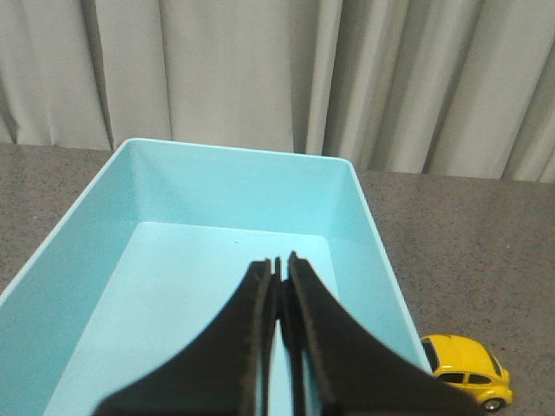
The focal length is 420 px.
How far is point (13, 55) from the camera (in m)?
0.58
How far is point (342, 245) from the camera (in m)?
0.43
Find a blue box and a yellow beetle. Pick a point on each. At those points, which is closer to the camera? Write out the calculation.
Blue box: at (151, 250), depth: about 44.7 cm
Yellow beetle: at (461, 361), depth: about 31.9 cm
Depths: 31.9 < 44.7
Closer: yellow beetle
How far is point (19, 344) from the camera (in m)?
0.26
